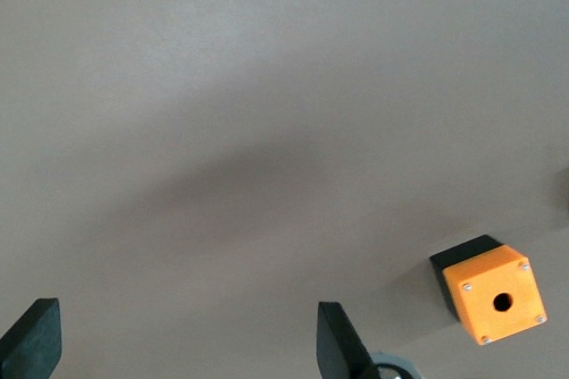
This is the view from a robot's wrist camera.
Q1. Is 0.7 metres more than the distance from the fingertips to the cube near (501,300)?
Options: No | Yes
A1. Yes

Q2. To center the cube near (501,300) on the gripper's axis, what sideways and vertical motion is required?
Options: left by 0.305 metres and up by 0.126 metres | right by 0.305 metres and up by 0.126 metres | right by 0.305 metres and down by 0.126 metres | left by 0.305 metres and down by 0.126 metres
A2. right by 0.305 metres and down by 0.126 metres

